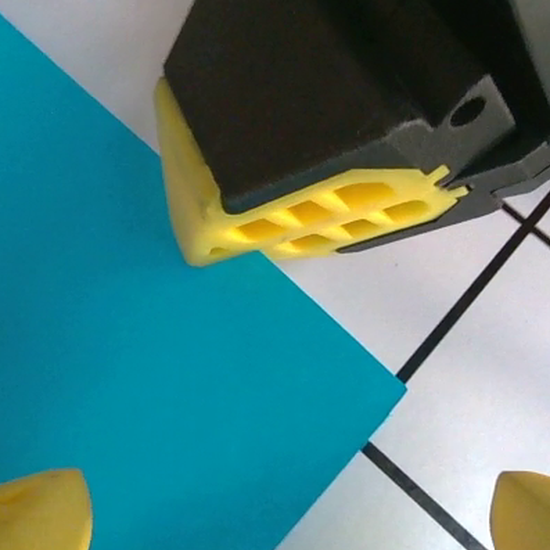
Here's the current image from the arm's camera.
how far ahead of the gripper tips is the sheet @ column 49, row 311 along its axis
Around 5.8cm forward.
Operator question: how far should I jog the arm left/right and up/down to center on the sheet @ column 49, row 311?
Jog 6.3cm to the left and 0.6cm up.
